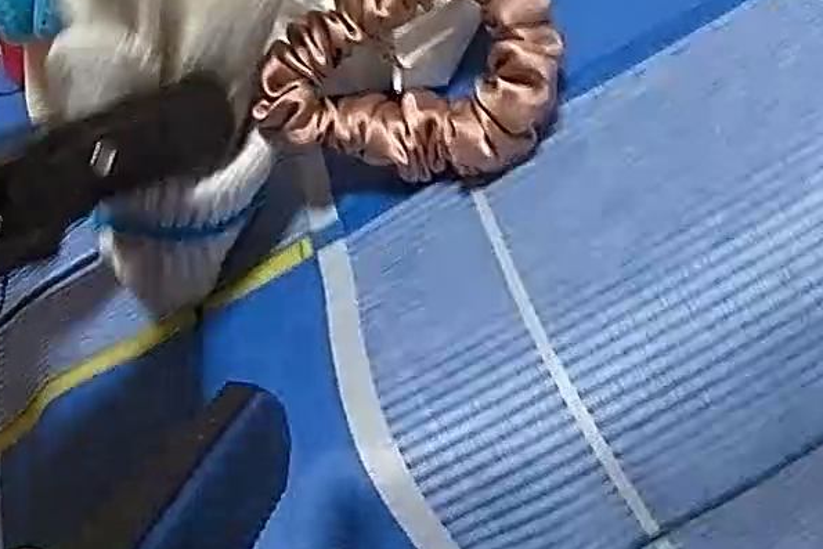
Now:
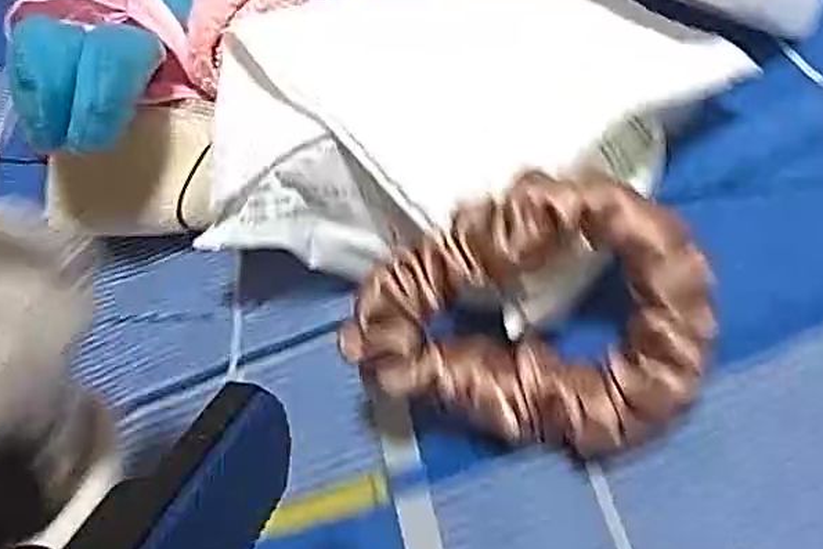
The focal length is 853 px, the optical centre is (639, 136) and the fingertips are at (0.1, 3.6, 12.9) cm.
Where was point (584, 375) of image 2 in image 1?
[456, 106]
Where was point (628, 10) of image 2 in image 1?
out of view
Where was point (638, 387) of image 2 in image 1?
[496, 102]
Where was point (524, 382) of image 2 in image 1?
[409, 122]
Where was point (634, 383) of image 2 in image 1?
[493, 100]
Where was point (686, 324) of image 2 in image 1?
[533, 43]
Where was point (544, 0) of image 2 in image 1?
out of view
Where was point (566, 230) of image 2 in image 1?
out of view
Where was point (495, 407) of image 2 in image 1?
[384, 143]
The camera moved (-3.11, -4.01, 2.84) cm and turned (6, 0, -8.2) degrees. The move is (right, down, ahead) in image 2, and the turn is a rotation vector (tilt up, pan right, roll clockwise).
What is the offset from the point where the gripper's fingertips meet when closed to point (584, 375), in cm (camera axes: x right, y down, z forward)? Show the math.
In image 1: (456, 106)
Lens distortion: small
With the camera's turn undone = (456, 106) rotated by (-6, 0, 8.2) degrees = (456, 169)
Shift in y = 169 − 375 = -206 px
Pixels from centre = 169 − 136 = 33 px
Depth = (focal length × move down − pixels from centre × move ahead) ÷ shift = (853 × (-4.01) − 33 × 2.84) ÷ (-206) = (-3420.53 − 93.72) ÷ (-206) = -3514.25 ÷ (-206) = 17.1 cm
Right of the camera = (x − centre x) × depth ÷ focal length = (584 − 639) × 17.1 ÷ 853 = -1.1 cm
Down from the camera = (y − centre y) × depth ÷ focal length = (375 − 136) × 17.1 ÷ 853 = 4.8 cm
From the fingertips = (right, down, depth) − fingertips = (-1.1, 4.8, 17.1) − (0.1, 3.6, 12.9) = (-1.2, 1.2, 4.2) cm
Between the fingers? no
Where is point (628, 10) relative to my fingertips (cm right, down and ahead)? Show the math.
In image 1: out of view, so can't triangulate
Depth ≈ 23.6 cm
Right of the camera = (x − centre x) × depth ÷ focal length = (628 − 639) × 23.6 ÷ 853 = -0.3 cm
Down from the camera = (y − centre y) × depth ÷ focal length = (10 − 136) × 23.6 ÷ 853 = -3.5 cm
From the fingertips = (right, down, depth) − fingertips = (-0.3, -3.5, 23.6) − (0.1, 3.6, 12.9) = (-0.4, -7.1, 10.7) cm
Between the fingers? no
